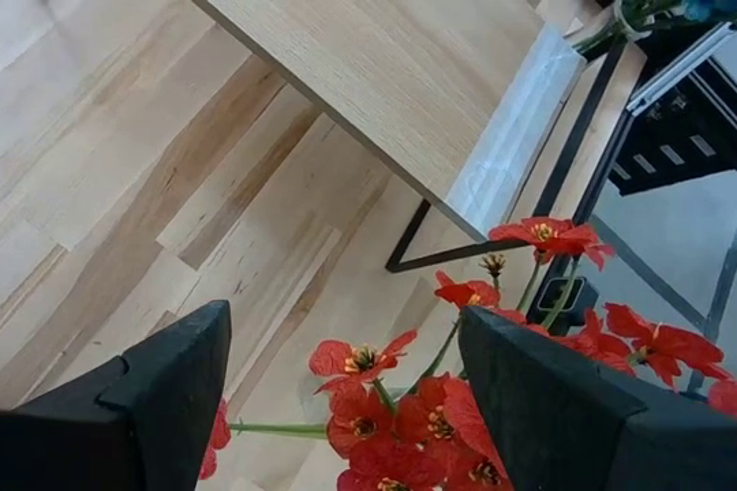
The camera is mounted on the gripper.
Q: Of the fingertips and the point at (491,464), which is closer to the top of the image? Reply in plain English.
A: The fingertips are nearer the top of the image than the point at (491,464).
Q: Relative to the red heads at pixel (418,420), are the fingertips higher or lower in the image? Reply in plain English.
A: The fingertips are higher in the image.
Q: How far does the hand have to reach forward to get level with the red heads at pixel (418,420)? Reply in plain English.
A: Close to 30 mm.
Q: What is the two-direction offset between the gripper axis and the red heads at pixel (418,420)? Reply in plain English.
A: Move the gripper 28 mm right and 56 mm down.
